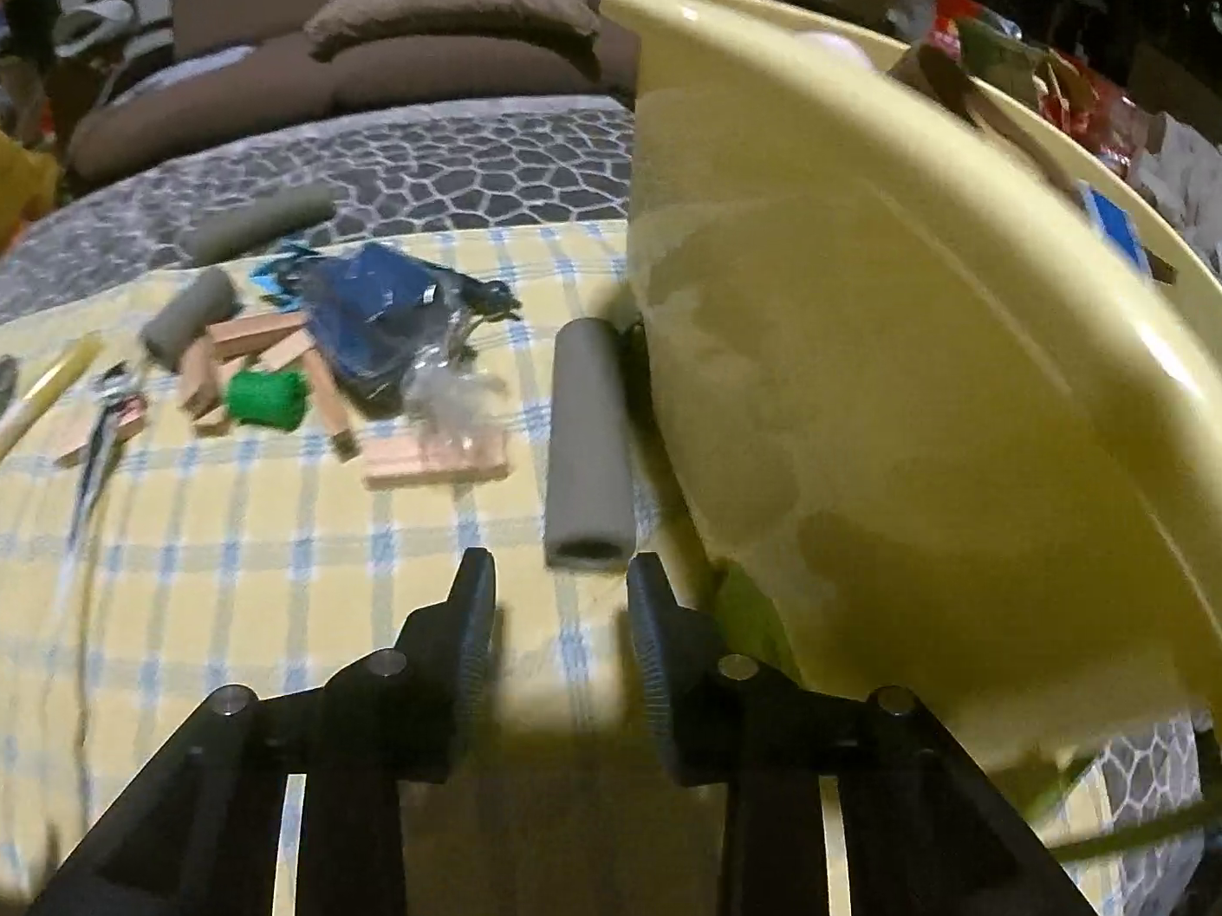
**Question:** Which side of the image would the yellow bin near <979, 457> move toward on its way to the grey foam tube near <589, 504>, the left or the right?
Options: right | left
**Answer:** left

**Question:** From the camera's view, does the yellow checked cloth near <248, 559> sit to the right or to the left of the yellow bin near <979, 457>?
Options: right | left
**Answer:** left

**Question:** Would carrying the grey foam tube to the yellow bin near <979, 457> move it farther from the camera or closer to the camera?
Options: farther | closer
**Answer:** closer

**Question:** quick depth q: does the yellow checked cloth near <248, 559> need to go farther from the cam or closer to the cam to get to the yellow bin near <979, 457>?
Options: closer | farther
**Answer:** closer

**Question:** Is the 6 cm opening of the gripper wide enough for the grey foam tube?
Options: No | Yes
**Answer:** Yes

